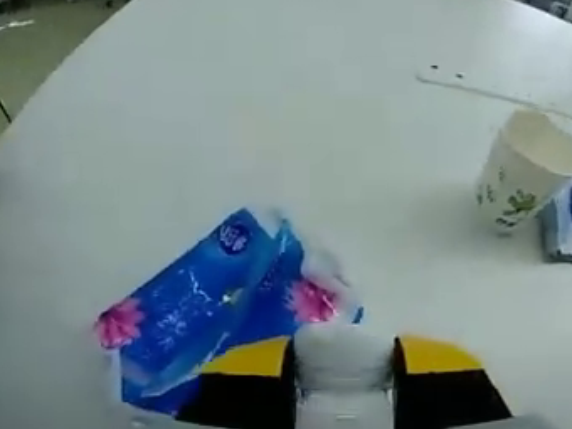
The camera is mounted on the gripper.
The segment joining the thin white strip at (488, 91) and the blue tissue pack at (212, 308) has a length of 401 millimetres.
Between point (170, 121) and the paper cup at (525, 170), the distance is 291 millimetres.
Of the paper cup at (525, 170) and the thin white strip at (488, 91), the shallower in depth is the paper cup.
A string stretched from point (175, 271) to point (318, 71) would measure 266 millimetres.
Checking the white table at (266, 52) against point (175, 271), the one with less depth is point (175, 271).
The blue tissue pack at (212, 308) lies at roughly 195 millimetres from the camera.
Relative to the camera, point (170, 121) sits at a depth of 306 millimetres.
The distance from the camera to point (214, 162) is 279 millimetres.
